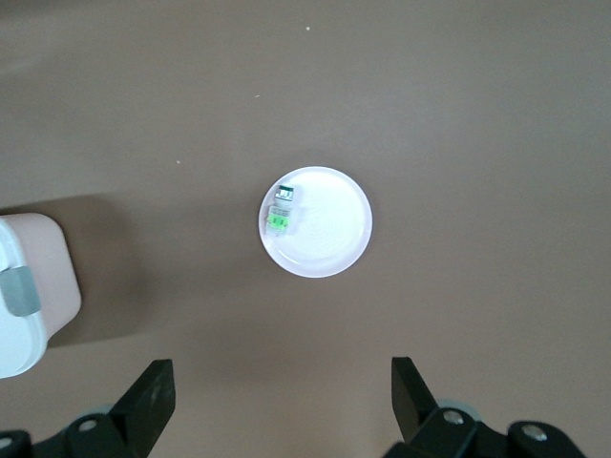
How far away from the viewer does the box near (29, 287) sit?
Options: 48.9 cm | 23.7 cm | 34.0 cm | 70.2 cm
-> 48.9 cm
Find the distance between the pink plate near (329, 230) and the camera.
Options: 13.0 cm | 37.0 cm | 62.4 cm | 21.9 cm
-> 62.4 cm
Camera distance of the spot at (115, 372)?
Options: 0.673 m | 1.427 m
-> 0.673 m
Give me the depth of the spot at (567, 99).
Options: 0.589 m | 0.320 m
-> 0.589 m
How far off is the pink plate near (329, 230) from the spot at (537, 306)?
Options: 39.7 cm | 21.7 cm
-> 39.7 cm
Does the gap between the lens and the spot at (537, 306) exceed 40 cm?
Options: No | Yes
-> Yes
